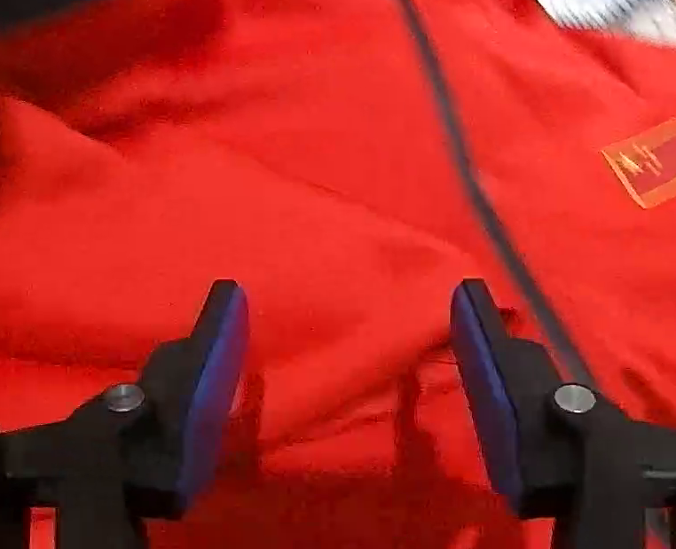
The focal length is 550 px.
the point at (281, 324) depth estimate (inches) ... 8.0
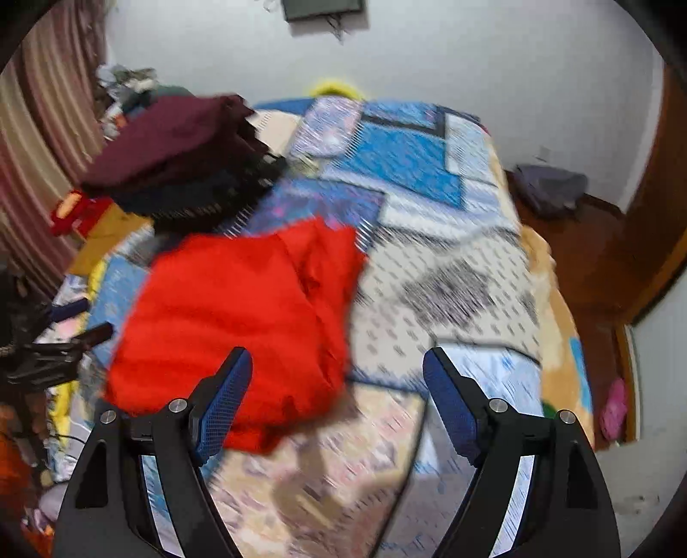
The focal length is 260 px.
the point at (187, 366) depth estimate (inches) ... 7.3
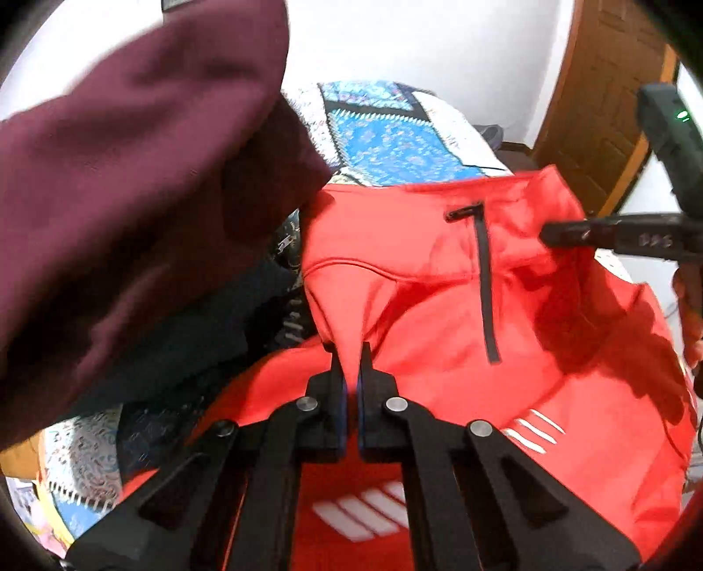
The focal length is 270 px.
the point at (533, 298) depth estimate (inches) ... 6.8
